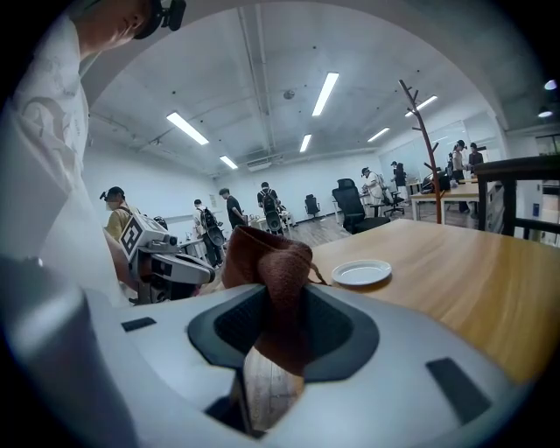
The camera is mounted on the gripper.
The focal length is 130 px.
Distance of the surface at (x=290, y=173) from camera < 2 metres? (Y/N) N
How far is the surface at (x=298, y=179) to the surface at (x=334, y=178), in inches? 64.2 inches
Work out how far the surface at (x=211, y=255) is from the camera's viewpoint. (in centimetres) 286.4 centimetres
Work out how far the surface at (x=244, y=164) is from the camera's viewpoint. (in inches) 200.9 inches
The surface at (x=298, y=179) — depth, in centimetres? 556.8 centimetres
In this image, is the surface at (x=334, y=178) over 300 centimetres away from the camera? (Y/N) Y
